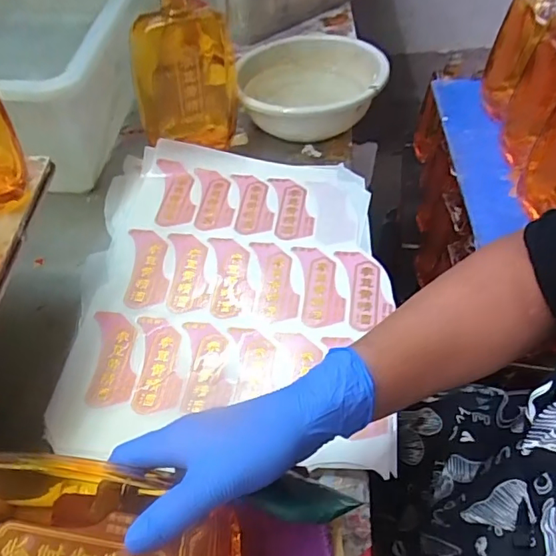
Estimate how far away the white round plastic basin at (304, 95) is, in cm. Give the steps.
Edges: (237, 79), (388, 79)
True size: about 19.9 cm
Apparent size = 388 - 237 = 151 px
Focal length: about 510 px
Distance = focal length * true size / apparent size = 510 * 19.9 / 151 = 67.2 cm
